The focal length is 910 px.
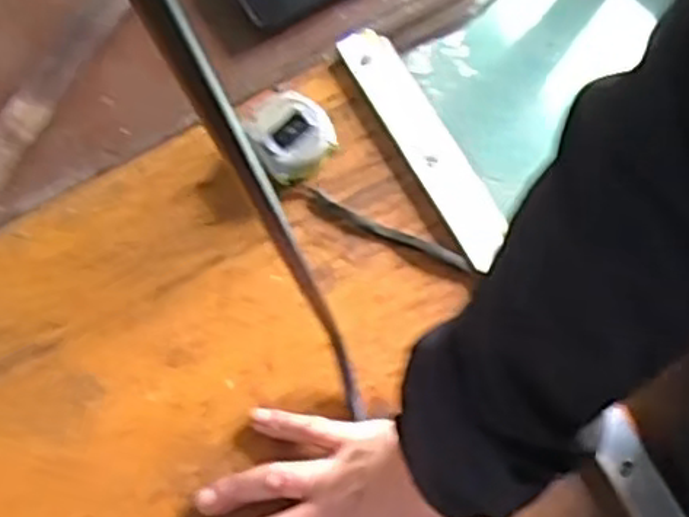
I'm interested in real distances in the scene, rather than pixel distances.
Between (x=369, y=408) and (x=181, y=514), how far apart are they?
13.9cm

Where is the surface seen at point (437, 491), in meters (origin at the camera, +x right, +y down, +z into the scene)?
(0.047, 0.118, 0.465)

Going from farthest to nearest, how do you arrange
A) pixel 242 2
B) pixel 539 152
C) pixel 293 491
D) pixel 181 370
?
pixel 539 152, pixel 242 2, pixel 181 370, pixel 293 491

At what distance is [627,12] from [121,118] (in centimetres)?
112.0

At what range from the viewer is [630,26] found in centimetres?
153.2

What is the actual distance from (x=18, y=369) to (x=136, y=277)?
0.325ft

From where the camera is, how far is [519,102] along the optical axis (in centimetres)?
155.6

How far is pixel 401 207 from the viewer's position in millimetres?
649

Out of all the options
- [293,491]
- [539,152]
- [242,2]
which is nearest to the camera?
[293,491]

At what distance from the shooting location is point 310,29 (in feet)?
2.289

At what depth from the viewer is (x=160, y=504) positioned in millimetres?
603

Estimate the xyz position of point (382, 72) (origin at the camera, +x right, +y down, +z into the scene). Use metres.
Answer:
(0.028, -0.138, 0.673)

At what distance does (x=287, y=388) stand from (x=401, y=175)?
6.75 inches

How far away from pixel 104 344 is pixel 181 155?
0.145 m

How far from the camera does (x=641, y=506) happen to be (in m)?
0.573

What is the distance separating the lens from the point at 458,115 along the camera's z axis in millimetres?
1529

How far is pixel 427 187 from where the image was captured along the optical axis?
648mm

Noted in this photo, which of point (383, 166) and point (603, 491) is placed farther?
point (383, 166)

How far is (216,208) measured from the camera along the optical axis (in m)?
0.658

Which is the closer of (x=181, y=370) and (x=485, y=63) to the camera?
(x=181, y=370)

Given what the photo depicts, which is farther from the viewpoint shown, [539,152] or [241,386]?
[539,152]

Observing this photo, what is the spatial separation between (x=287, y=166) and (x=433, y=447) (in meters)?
0.260

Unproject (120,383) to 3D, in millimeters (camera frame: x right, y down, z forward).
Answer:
(-152, 85, 628)
